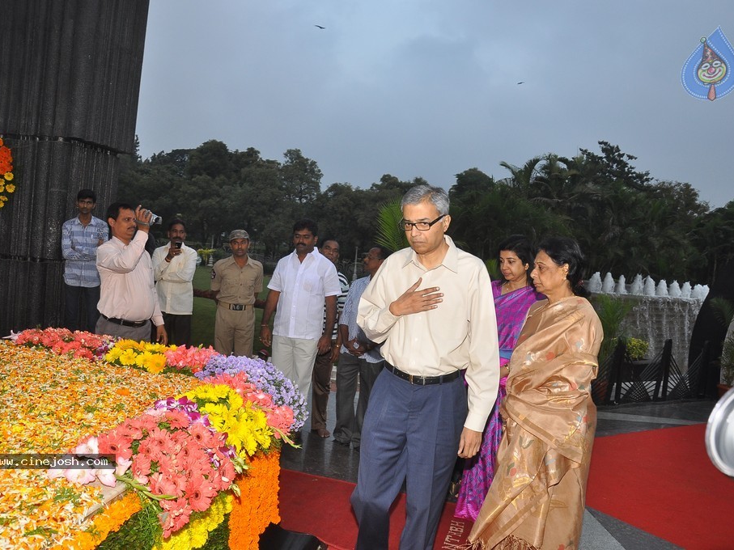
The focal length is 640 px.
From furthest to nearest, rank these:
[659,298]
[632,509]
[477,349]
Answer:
[659,298] > [632,509] > [477,349]

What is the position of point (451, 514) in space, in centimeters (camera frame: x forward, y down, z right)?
(405, 151, 53)

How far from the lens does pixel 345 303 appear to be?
5339 mm

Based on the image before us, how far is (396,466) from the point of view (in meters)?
2.94

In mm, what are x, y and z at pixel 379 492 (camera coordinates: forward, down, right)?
(2887, 974, 54)

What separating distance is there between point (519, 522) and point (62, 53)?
5492mm

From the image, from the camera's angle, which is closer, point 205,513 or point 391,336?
point 205,513

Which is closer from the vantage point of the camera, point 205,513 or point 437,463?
point 205,513

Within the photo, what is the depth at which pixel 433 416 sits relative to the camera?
113 inches

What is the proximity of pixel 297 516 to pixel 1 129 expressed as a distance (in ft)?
15.4

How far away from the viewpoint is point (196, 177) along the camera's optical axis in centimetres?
1921

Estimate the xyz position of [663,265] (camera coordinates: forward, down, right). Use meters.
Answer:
(24.69, -0.36, 11.34)

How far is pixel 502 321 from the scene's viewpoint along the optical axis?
13.8ft

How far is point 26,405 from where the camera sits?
2.60 meters

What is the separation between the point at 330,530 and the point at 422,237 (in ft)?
6.03

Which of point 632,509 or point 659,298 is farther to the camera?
point 659,298

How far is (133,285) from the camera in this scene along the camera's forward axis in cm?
440

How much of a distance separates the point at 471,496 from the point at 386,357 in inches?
57.6

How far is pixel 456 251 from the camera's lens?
3.01 m

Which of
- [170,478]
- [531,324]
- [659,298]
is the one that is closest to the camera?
[170,478]

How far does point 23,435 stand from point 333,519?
6.58 ft

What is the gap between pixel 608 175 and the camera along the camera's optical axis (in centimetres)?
4051

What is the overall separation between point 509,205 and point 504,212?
627 mm
